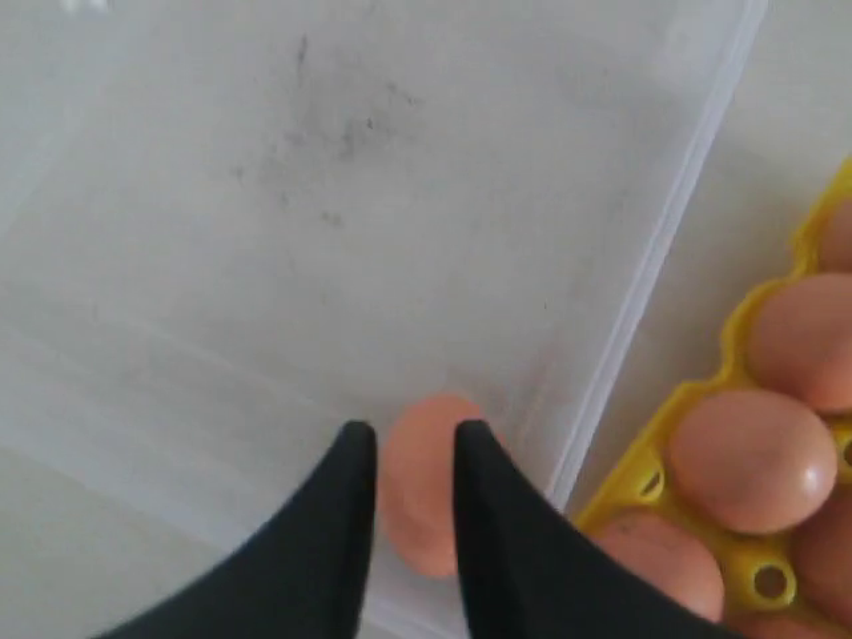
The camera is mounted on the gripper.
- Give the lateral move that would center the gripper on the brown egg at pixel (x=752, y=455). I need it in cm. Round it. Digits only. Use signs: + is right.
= +9
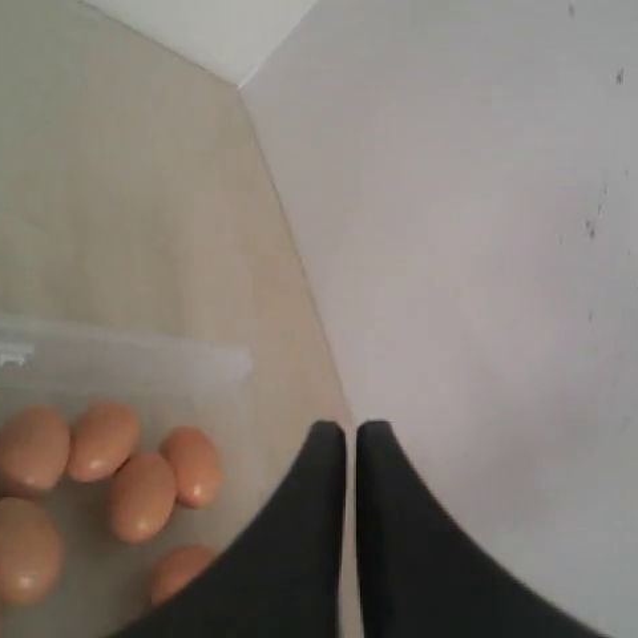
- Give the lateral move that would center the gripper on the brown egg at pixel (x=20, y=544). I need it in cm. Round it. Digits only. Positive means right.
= -18
